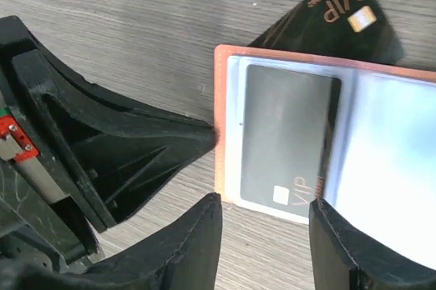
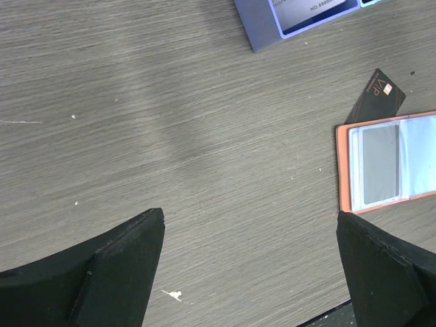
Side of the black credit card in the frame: right.
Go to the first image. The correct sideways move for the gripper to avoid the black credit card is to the left.
